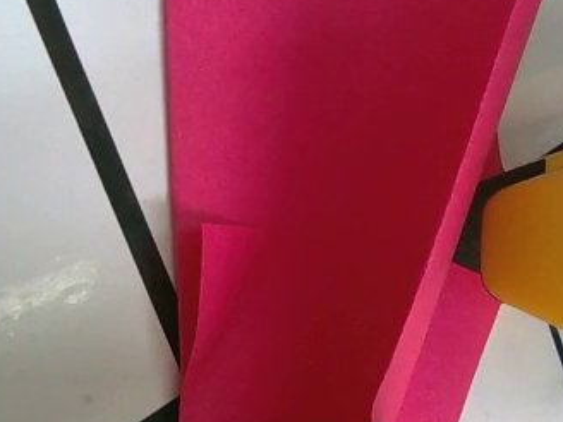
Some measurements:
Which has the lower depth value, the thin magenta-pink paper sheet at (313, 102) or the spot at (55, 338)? spot at (55, 338)
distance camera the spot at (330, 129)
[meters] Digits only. 0.108
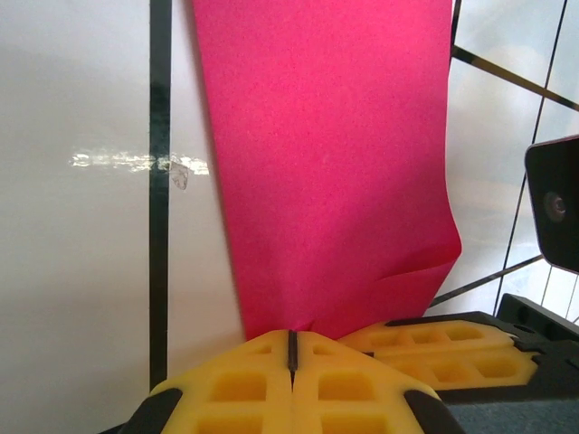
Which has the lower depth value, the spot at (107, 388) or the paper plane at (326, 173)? spot at (107, 388)
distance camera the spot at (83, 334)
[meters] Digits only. 0.068
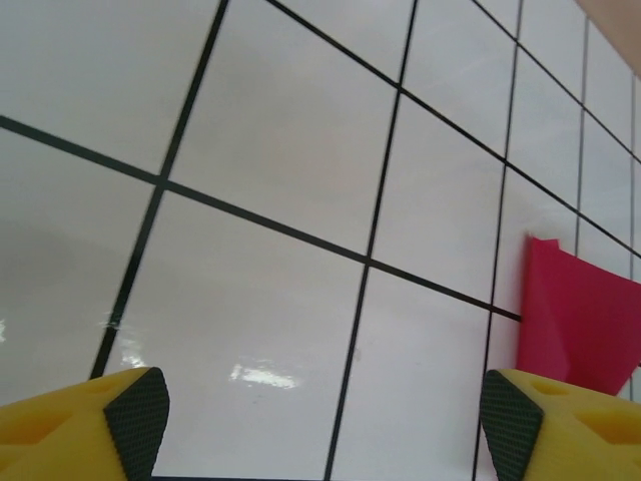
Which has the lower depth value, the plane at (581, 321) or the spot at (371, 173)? spot at (371, 173)
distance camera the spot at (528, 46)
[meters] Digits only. 0.299
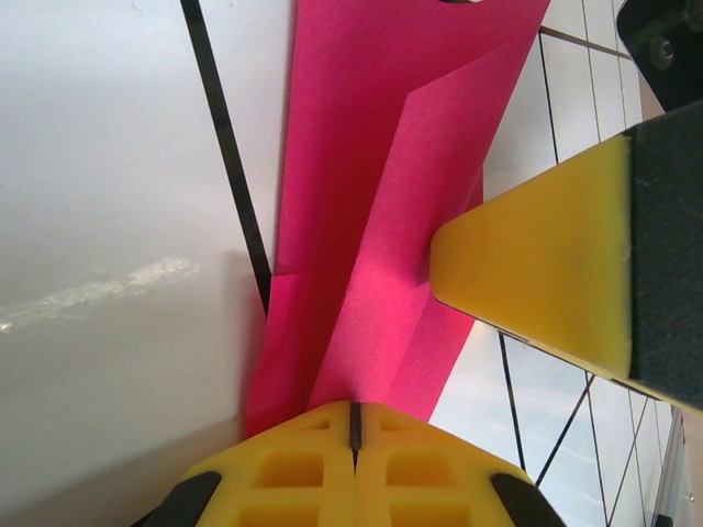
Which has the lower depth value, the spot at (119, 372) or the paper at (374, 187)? spot at (119, 372)
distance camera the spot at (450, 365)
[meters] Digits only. 0.131
